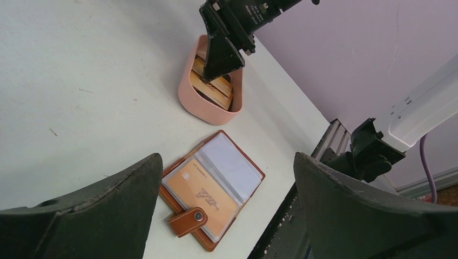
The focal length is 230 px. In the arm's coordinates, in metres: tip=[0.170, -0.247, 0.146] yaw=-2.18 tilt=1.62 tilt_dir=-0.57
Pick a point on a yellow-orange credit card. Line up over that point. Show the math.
Yellow-orange credit card: pixel (193, 184)
Spot straight below the gripper: (147, 225)
Gap right in the image ≈ 0.039 m
Gap up in the image ≈ 0.054 m
Image right, in the arm's axes = (cos(yaw), sin(yaw)) = (cos(-2.18), sin(-2.18)) = (-0.572, -0.820)
Image up, in the arm's axes = (-sin(yaw), cos(yaw)) = (0.820, -0.572)
Move = gap right × image right + gap up × image up = 0.039 × (-0.572, -0.820) + 0.054 × (0.820, -0.572) = (0.022, -0.063) m
Goal = tip + move = (0.170, -0.247) + (0.022, -0.063) = (0.192, -0.310) m
Distance to move = √(0.022² + (-0.063)²) = 0.067 m
Already lined up (within 0.02 m)? 0.067 ≥ 0.02, so no
